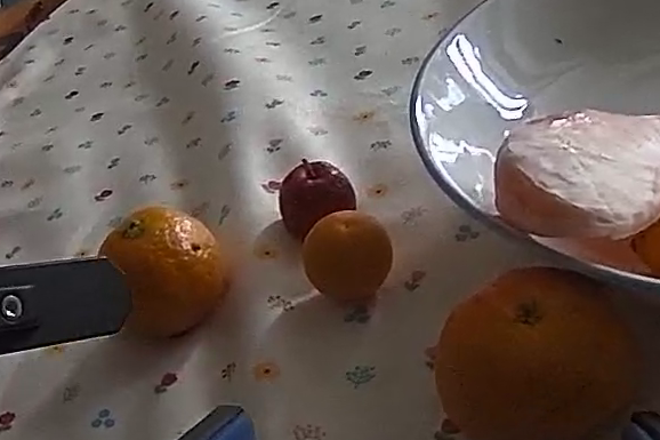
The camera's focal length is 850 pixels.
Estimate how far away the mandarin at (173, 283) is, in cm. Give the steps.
Actual size ≈ 3.9 cm
Endpoints: (144, 207), (191, 330)
Apparent size = √((191 − 144)² + (330 − 207)²) = 132 px
Depth = focal length × actual size ÷ apparent size = 850 × 3.9 ÷ 132 = 25.1 cm
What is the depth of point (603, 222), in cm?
17.4
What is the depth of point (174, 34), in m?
0.428
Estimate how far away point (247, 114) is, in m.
0.326
